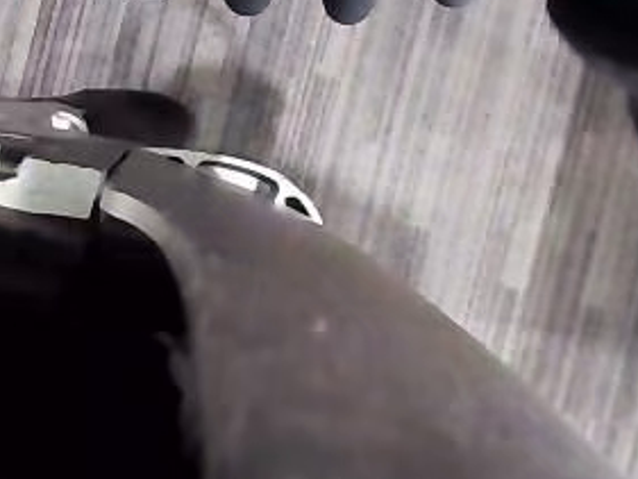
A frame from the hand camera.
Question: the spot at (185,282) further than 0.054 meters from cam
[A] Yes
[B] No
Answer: [A]

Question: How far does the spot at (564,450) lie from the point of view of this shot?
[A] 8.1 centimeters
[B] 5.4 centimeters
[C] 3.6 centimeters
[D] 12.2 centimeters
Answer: [A]

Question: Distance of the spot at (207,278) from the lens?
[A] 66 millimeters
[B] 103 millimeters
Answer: [B]

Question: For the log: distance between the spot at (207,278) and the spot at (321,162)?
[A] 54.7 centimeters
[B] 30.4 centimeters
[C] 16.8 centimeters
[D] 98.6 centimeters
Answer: [A]

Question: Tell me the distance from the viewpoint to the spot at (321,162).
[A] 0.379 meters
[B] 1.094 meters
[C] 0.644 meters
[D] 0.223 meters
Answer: [C]

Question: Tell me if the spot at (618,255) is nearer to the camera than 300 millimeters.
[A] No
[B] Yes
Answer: [A]

